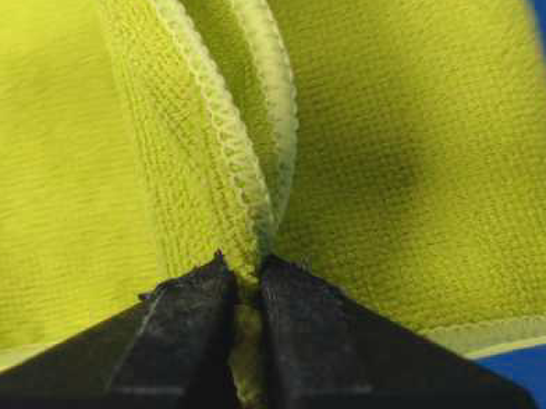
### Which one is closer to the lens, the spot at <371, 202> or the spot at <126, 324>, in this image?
spot at <126, 324>

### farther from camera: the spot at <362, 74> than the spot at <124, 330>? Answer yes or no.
yes

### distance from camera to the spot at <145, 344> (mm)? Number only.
104

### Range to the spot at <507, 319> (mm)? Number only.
168

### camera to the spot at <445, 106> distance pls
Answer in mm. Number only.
181

